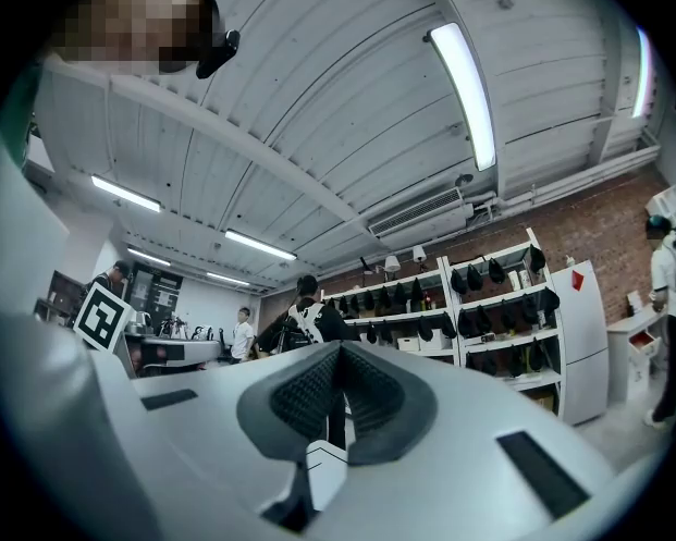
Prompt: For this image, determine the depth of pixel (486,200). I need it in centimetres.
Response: 165.5 centimetres

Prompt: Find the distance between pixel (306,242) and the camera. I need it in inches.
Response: 131.5 inches

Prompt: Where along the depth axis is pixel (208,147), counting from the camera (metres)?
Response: 1.293 metres

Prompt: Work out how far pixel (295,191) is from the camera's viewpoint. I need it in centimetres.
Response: 204.6 centimetres

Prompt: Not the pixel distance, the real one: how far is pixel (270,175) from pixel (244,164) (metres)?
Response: 0.346 metres

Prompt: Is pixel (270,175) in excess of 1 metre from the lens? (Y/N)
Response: Y

